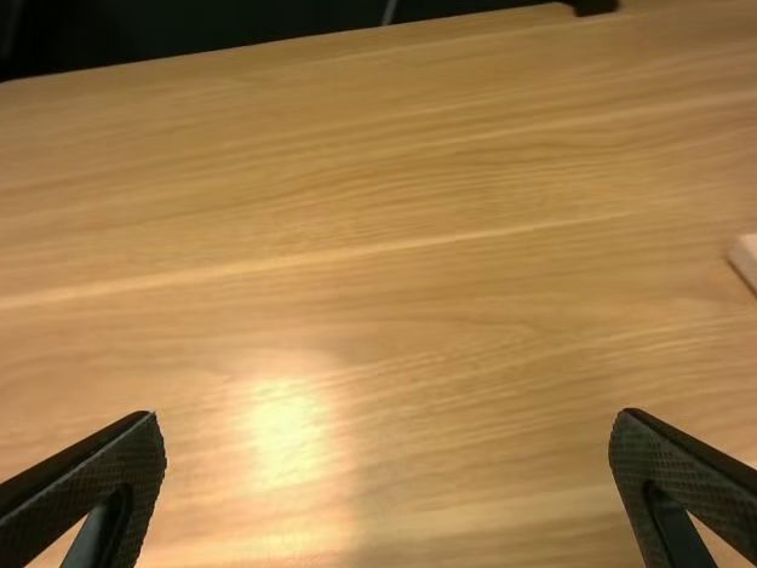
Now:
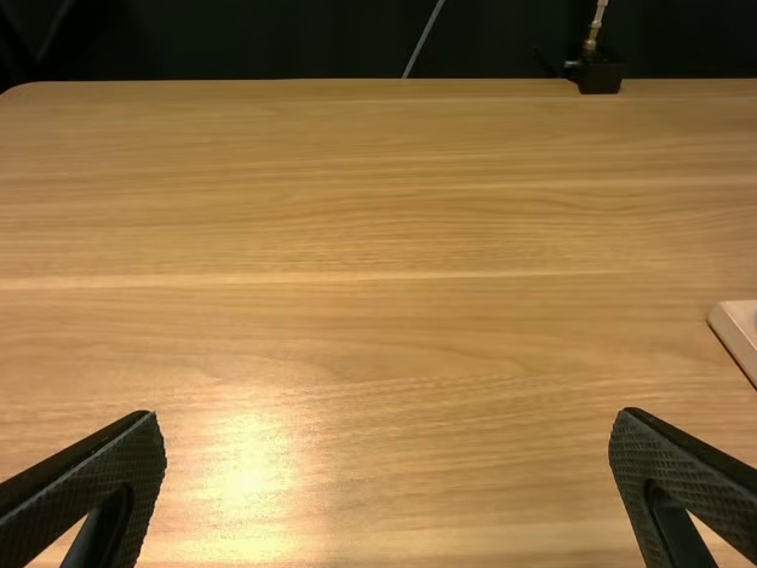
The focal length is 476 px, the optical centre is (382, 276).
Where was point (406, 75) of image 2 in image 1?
[387, 21]
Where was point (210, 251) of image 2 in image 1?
[204, 242]
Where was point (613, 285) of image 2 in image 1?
[624, 229]
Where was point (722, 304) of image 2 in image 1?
[741, 238]
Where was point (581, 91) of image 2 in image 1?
[577, 14]
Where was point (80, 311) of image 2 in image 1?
[83, 322]
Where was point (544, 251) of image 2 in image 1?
[548, 200]
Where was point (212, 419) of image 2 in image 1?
[226, 418]
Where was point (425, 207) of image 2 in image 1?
[420, 168]
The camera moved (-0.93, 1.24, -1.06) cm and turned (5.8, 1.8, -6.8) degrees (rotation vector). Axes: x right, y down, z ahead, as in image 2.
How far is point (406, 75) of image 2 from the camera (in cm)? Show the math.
Same point in image 1: (387, 21)
Lens distortion: small
With the camera's turn undone = (387, 21) rotated by (-5.8, -1.8, 6.8) degrees = (398, 81)
Shift in x = 398 - 406 = -8 px, too small to triangulate
Depth ~ 57.9 cm
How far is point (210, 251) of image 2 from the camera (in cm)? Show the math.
Same point in image 1: (204, 242)
Lens distortion: small
With the camera's turn undone = (204, 242) rotated by (-5.8, -1.8, 6.8) degrees = (190, 268)
Shift in x = 190 - 210 = -20 px
Pixels from centre = 190 - 382 = -192 px
Depth = (focal length * move right - pixels from centre * move ahead) / shift = (476 * (-0.93) - (-192) * (-1.06)) / (-20) = (-442.68 - 203.52) / (-20) = -646.2 / (-20) = 32.3 cm
